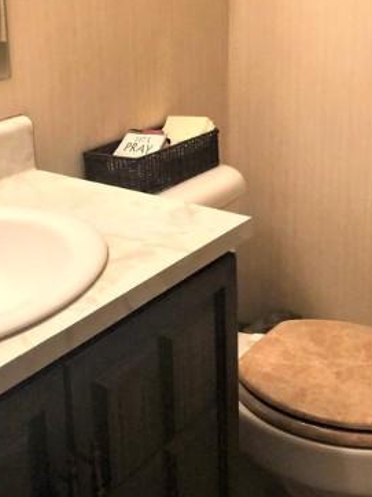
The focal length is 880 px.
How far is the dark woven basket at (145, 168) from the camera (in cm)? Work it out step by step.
Endpoints: (83, 173), (220, 157)
Physical size ≈ 27.2 cm
Size in the image = √((220 − 83)² + (173 − 157)²) = 138 px
Depth = focal length × physical size ÷ size in the image = 880 × 27.2 ÷ 138 = 173.4 cm
